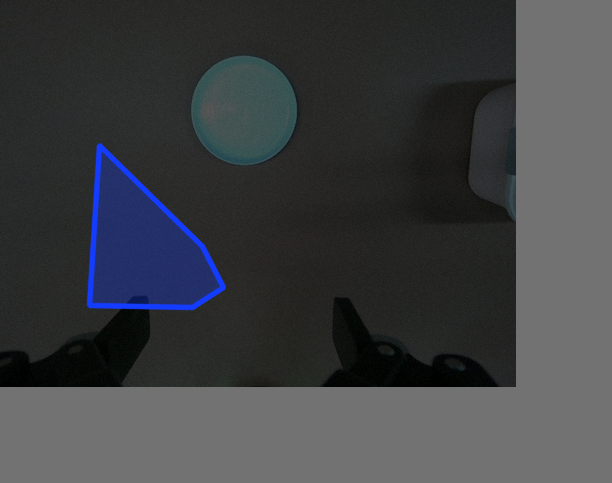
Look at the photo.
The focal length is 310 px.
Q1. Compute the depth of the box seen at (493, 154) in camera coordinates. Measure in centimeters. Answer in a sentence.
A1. In this image, the depth of the box seen at (493, 154) is roughly 48.2 cm.

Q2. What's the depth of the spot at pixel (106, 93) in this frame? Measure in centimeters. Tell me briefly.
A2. The depth of the spot at pixel (106, 93) is 56.7 cm.

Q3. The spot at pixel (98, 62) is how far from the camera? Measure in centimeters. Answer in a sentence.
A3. The camera is separated from the spot at pixel (98, 62) by 55.6 cm.

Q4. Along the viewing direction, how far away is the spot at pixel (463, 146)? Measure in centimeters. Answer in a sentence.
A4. Along the camera's viewing axis, the spot at pixel (463, 146) is 56.5 cm out.

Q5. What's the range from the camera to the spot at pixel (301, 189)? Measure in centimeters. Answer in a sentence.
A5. Seen from the camera, the spot at pixel (301, 189) lies at a depth of 59.0 cm.

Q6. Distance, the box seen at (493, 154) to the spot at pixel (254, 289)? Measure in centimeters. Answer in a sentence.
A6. The actual distance between the box seen at (493, 154) and the spot at pixel (254, 289) is close to 47.8 cm.

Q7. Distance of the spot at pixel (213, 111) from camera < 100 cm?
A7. Yes.

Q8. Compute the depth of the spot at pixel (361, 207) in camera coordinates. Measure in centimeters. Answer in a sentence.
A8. The estimated depth of the spot at pixel (361, 207) from the camera is 59.4 cm.

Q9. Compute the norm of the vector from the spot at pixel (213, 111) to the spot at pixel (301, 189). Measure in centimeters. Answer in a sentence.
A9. The actual distance between the spot at pixel (213, 111) and the spot at pixel (301, 189) is close to 21.6 cm.

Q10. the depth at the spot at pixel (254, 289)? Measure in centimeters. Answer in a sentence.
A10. The spot at pixel (254, 289) has a depth from the camera of 63.5 cm.

